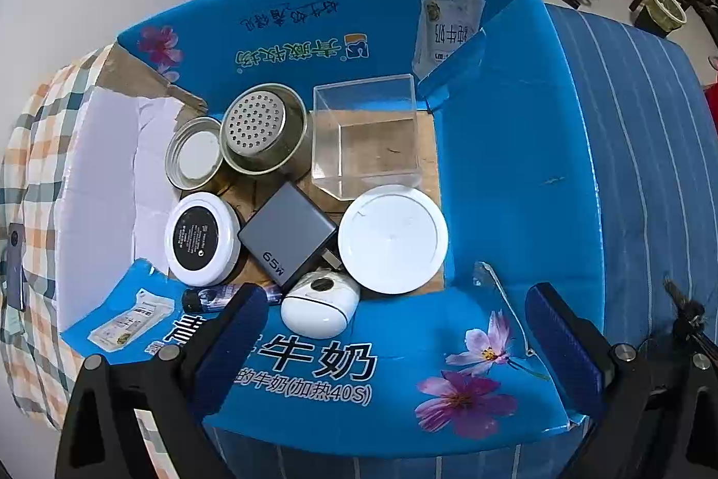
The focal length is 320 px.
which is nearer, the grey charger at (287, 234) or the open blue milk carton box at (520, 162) Closer: the open blue milk carton box
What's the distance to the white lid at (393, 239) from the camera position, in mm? It's about 184 millimeters away.
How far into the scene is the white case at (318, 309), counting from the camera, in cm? 17 centimeters from the camera.
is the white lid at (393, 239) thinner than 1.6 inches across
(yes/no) No.
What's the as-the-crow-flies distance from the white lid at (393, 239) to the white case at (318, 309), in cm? approx 6 centimeters
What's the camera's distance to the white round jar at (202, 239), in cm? The camera is 20 centimeters from the white round jar at (202, 239).
